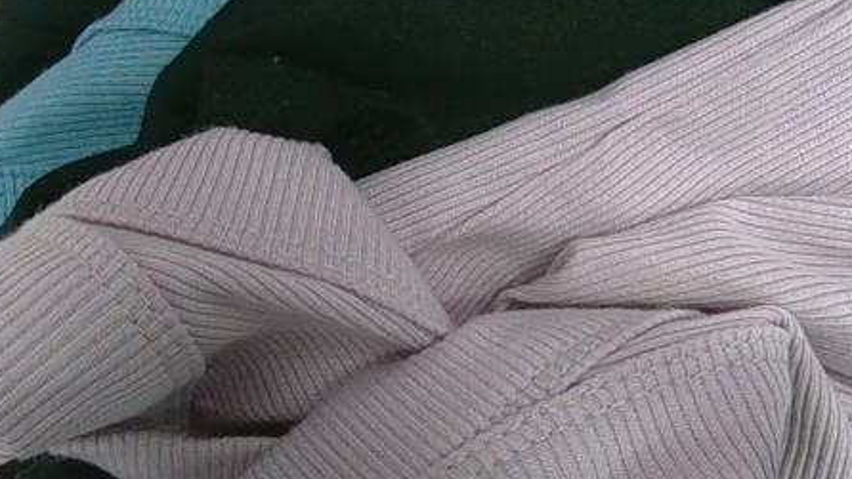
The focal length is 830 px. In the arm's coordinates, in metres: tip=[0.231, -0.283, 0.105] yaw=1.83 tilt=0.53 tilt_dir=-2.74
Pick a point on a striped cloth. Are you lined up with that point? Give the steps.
Striped cloth: at (778, 279)
Going straight down, the gripper lands at: (364, 435)
Gap right in the image ≈ 0.058 m
Gap up in the image ≈ 0.038 m
Image right, in the arm's axes = (cos(yaw), sin(yaw)) = (cos(1.83), sin(1.83)) = (-0.256, 0.967)
Image up, in the arm's axes = (-sin(yaw), cos(yaw)) = (-0.967, -0.256)
Move = gap right × image right + gap up × image up = 0.058 × (-0.256, 0.967) + 0.038 × (-0.967, -0.256) = (-0.052, 0.046) m
Target = tip + move = (0.231, -0.283) + (-0.052, 0.046) = (0.179, -0.237) m
Length of the move = √((-0.052)² + 0.046²) = 0.069 m
Lined up (within 0.02 m)? 0.069 ≥ 0.02, so no
